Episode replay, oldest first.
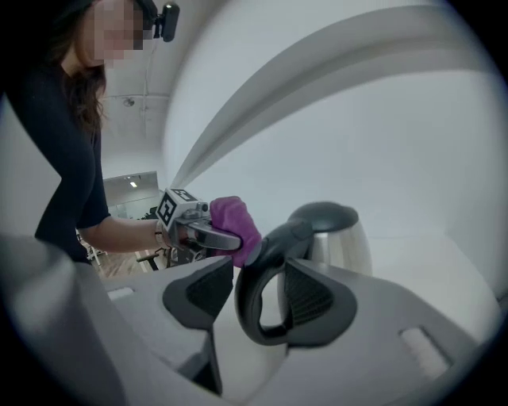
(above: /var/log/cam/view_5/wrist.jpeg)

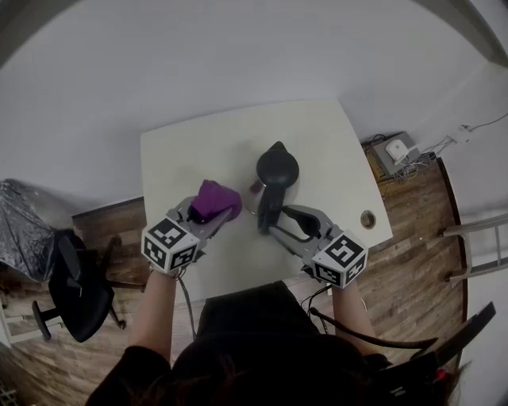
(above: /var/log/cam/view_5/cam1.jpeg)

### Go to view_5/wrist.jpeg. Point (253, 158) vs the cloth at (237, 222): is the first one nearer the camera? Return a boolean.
False

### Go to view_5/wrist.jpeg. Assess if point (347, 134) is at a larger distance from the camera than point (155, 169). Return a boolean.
False

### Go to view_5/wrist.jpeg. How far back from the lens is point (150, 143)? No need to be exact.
224 cm

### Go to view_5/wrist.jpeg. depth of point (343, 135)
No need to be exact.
34 cm

